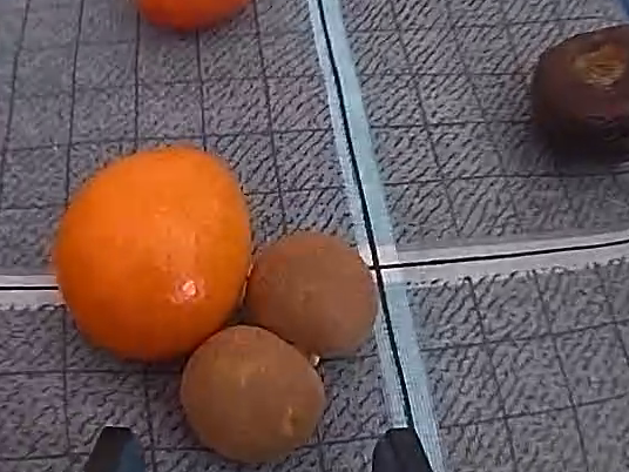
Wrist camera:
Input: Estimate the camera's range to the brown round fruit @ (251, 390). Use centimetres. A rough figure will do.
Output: Somewhere near 12 cm.
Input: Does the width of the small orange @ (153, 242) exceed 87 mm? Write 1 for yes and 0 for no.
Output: 0
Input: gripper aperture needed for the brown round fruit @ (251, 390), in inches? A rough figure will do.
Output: It's about 1 in across.
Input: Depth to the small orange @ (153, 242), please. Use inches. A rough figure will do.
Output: 5 in from the camera.
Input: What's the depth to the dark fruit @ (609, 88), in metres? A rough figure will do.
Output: The depth is 0.15 m.
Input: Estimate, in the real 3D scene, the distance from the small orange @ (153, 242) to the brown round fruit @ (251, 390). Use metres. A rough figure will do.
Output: It's about 0.03 m.
